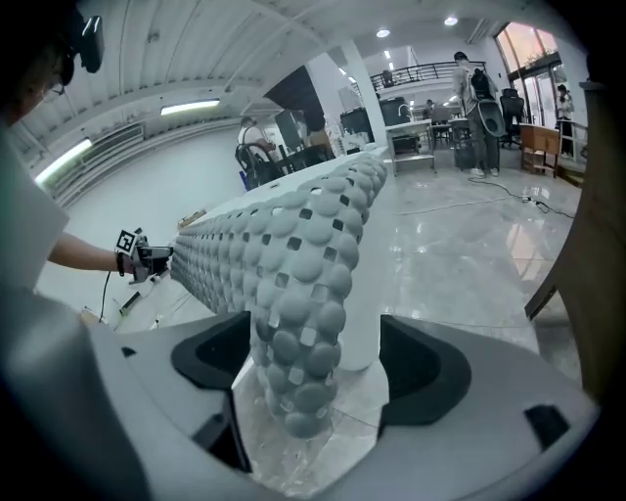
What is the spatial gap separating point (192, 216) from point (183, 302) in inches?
79.43

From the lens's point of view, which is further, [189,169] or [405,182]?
[189,169]

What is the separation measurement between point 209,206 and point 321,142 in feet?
9.57

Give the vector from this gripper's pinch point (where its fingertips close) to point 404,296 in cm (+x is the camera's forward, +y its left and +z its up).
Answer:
(45.2, -40.1, -17.1)

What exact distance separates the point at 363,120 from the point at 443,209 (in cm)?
227.7

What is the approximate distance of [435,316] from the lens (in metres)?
0.43

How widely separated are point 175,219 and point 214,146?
207.2 centimetres

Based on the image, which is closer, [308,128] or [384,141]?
[384,141]

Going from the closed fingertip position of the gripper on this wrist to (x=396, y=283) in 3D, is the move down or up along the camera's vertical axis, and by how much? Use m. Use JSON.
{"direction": "down", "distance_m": 0.127}

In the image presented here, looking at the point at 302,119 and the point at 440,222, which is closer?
the point at 440,222

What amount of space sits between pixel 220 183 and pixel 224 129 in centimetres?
156.0

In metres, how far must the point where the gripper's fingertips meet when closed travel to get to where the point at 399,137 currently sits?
2.95

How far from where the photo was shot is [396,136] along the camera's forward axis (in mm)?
1907

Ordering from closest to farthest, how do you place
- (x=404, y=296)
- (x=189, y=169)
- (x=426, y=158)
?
(x=404, y=296) → (x=426, y=158) → (x=189, y=169)

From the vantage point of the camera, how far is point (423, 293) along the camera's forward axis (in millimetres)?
532

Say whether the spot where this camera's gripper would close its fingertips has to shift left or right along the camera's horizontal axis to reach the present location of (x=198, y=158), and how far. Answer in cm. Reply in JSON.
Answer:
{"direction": "left", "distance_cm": 273.2}

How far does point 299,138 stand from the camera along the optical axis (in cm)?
289.0

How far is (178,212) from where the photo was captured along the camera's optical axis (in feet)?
8.35

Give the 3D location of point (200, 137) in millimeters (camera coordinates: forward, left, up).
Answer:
(2603, 2751, 2625)

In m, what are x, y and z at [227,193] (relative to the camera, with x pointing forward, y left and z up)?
(3.393, 2.196, 1.330)

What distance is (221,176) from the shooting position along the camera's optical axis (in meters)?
3.23

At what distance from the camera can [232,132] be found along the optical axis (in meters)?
3.21

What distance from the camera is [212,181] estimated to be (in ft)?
10.11

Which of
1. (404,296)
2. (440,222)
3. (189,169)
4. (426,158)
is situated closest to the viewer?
(404,296)

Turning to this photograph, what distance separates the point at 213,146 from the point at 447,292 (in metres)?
4.78

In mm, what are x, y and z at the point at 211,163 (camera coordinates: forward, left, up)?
(2987, 2508, 2014)

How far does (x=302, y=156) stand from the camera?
2.61 metres
